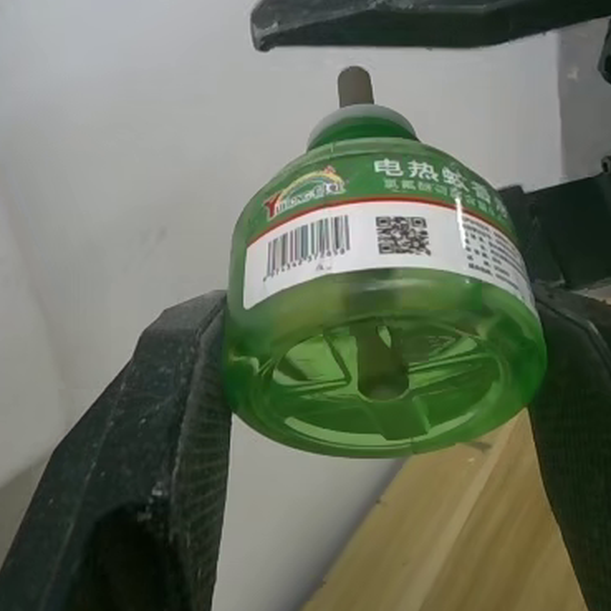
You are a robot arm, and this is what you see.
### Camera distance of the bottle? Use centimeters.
7.7 centimeters

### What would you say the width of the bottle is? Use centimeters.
4.6 centimeters

